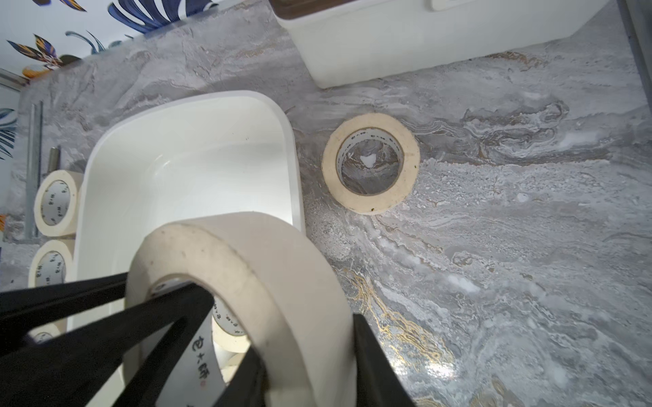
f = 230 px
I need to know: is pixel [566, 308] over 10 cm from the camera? yes
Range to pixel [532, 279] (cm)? around 25 cm
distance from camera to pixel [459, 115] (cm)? around 30 cm
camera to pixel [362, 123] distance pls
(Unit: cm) around 29 cm
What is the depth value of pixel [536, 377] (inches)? around 9 in
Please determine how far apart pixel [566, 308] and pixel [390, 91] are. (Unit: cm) around 31 cm
